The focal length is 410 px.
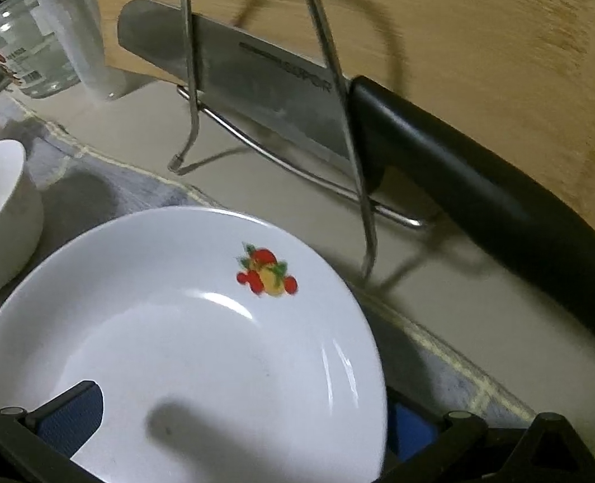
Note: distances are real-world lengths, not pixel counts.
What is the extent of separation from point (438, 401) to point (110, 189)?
0.724 ft

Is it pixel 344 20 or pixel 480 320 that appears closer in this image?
pixel 344 20

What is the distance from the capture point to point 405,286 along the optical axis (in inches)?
7.11

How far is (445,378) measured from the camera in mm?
151

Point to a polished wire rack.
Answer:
[253,37]

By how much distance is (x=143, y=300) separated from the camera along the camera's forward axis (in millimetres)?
181

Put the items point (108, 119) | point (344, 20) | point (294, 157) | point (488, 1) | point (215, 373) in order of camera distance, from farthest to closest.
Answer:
point (108, 119)
point (294, 157)
point (215, 373)
point (344, 20)
point (488, 1)

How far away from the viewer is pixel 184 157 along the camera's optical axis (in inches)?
10.03

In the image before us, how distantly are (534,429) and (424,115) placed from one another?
9.4 centimetres

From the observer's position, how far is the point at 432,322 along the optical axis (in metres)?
0.168

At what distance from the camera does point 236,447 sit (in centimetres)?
14.0

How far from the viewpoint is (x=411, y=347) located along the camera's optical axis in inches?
6.31

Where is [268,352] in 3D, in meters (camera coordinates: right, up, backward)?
(-0.011, -0.044, -0.160)

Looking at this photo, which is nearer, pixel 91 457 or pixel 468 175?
pixel 468 175

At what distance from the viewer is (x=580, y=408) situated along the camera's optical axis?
13.4 cm

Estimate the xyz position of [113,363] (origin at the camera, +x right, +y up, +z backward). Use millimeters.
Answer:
(-82, -54, -166)

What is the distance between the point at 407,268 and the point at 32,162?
11.31 inches

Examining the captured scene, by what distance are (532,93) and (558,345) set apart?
108 millimetres
